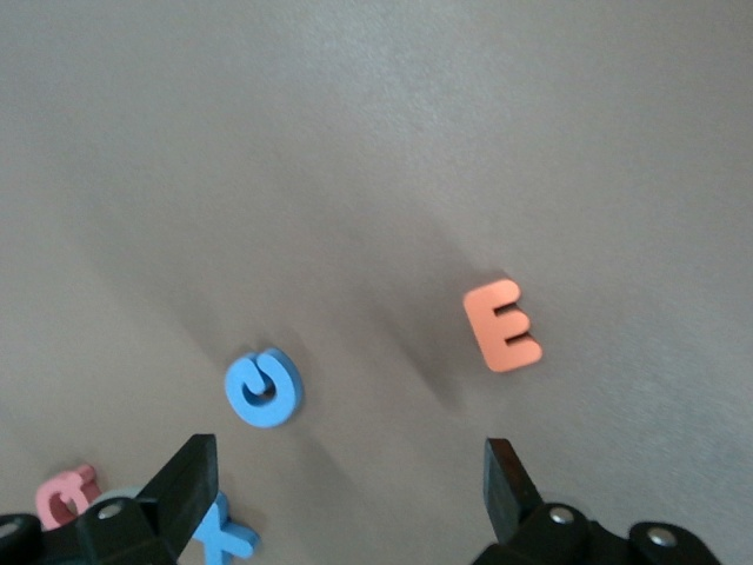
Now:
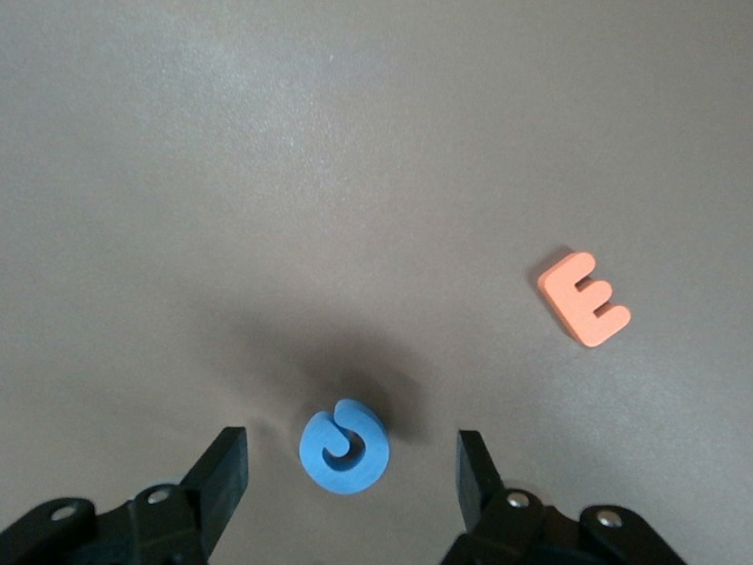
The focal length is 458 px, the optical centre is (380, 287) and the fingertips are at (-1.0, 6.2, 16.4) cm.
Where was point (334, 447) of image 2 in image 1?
[253, 385]
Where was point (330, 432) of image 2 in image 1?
[251, 371]
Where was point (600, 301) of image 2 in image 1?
[514, 332]
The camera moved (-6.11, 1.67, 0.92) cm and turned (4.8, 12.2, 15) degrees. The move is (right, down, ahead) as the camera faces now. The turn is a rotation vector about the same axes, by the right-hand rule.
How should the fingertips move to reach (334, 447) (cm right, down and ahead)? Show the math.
Match in image 1: (253, 385)
Lens distortion: small
With the camera's turn undone = (253, 385) rotated by (-4.8, -12.2, -15) degrees = (175, 482)
Shift in x = 175 - 334 = -159 px
Pixels from centre = 175 - 380 = -205 px
Depth = (focal length × move right - pixels from centre × move ahead) / shift = (458 × (-6.11) - (-205) × 0.92) / (-159) = (-2798.38 - (-188.6)) / (-159) = -2609.78 / (-159) = 16.4 cm
Right of the camera = (x - centre x) × depth / focal length = (334 - 380) × 16.4 / 458 = -1.6 cm
Down from the camera = (y - centre y) × depth / focal length = (447 - 287) × 16.4 / 458 = 5.7 cm
Offset = (right, down, depth) - fingertips = (-1.6, 5.7, 16.4) - (-1.0, 6.2, 16.4) = (-0.6, -0.5, 0.0) cm
Between the fingers? yes
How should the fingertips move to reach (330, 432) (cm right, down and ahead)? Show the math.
Match in image 1: (251, 371)
Lens distortion: small
With the camera's turn undone = (251, 371) rotated by (-4.8, -12.2, -15) degrees = (169, 468)
Shift in x = 169 - 330 = -161 px
Pixels from centre = 169 - 380 = -211 px
Depth = (focal length × move right - pixels from centre × move ahead) / shift = (458 × (-6.11) - (-211) × 0.92) / (-161) = (-2798.38 - (-194.12)) / (-161) = -2604.26 / (-161) = 16.2 cm
Right of the camera = (x - centre x) × depth / focal length = (330 - 380) × 16.2 / 458 = -1.8 cm
Down from the camera = (y - centre y) × depth / focal length = (432 - 287) × 16.2 / 458 = 5.1 cm
Offset = (right, down, depth) - fingertips = (-1.8, 5.1, 16.2) - (-1.0, 6.2, 16.4) = (-0.8, -1.1, -0.2) cm
Between the fingers? maybe
